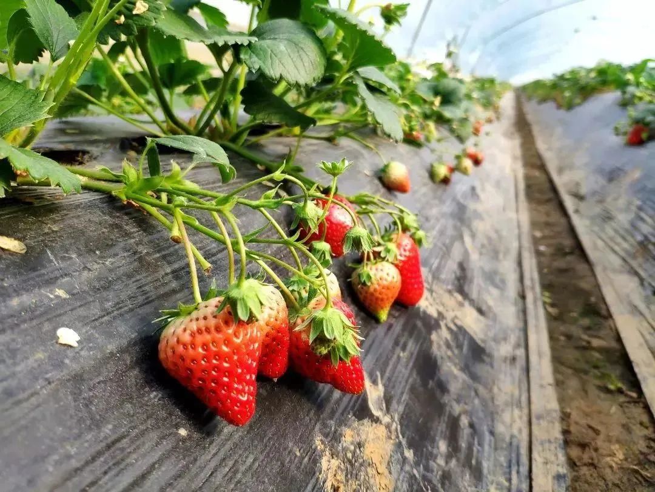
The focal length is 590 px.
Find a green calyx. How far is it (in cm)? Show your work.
Location: (185, 308)
Opposite edges: (153, 322), (217, 289)
Span in pixels = sqrt((217 - 153)^2 + (322 - 289)^2) = 72 px
Real span ≈ 2.7 cm
Distance = focal length * real span / span in pixels = 590 * 2.7 / 72 = 22.1 cm
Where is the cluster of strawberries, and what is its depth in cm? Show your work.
Location: (284, 327)
Opposite edges: (180, 382), (418, 252)
Span in pixels = sqrt((418 - 180)^2 + (382 - 252)^2) = 271 px
Real span ≈ 10.6 cm
Distance = focal length * real span / span in pixels = 590 * 10.6 / 271 = 23.1 cm
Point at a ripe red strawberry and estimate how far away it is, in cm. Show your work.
Location: (214, 359)
Opposite edges: (188, 314), (250, 419)
Span in pixels = sqrt((250 - 188)^2 + (419 - 314)^2) = 122 px
Real span ≈ 4.3 cm
Distance = focal length * real span / span in pixels = 590 * 4.3 / 122 = 20.8 cm
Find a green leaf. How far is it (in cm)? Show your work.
Location: (198, 32)
Opposite edges: (158, 22), (254, 40)
Span in pixels = sqrt((254 - 158)^2 + (40 - 22)^2) = 98 px
Real span ≈ 4.8 cm
Distance = focal length * real span / span in pixels = 590 * 4.8 / 98 = 28.9 cm
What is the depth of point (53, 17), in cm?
24.0
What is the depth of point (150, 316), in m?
0.234
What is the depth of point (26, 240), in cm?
22.7
